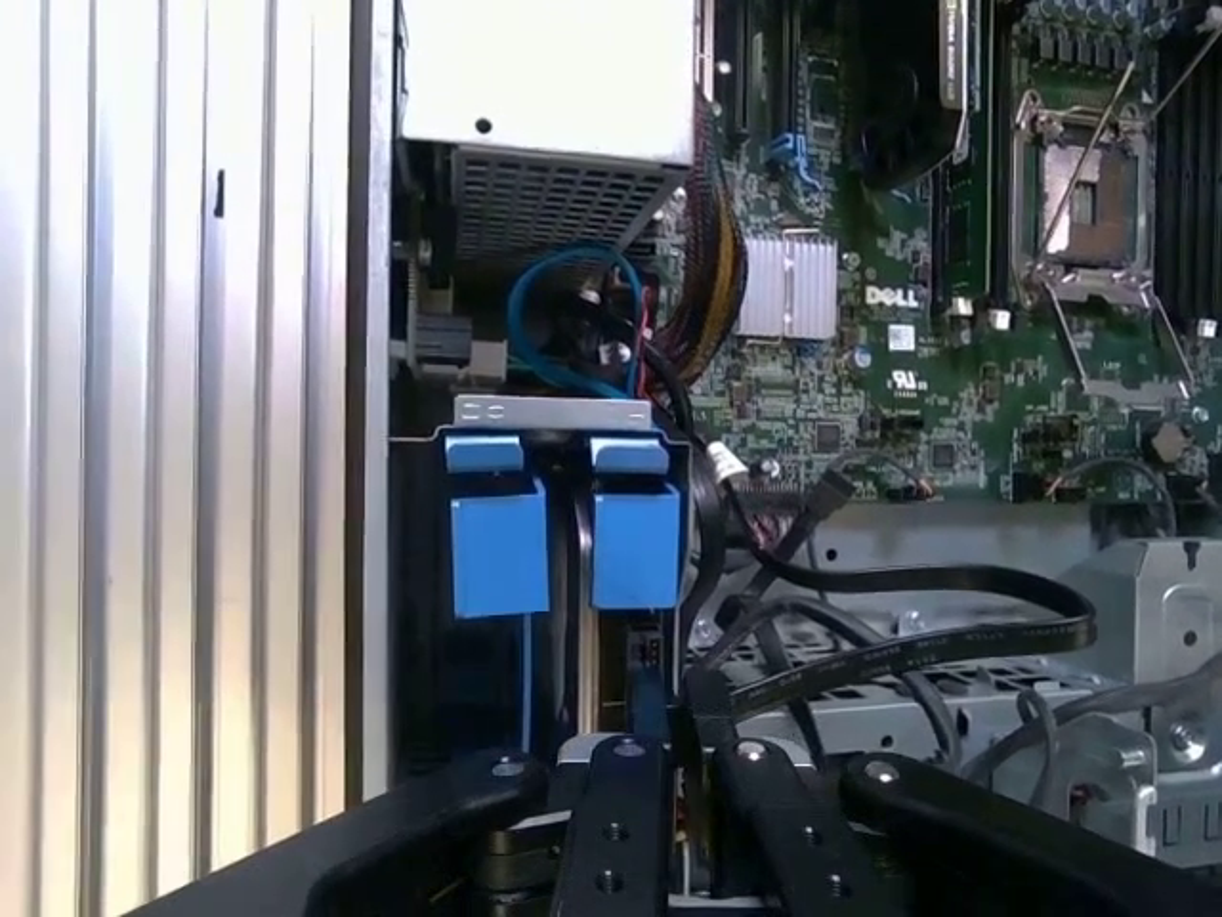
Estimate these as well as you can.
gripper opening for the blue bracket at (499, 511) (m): 0.021
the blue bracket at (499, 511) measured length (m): 0.039
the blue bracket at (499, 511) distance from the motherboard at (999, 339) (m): 0.281
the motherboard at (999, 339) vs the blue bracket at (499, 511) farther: motherboard
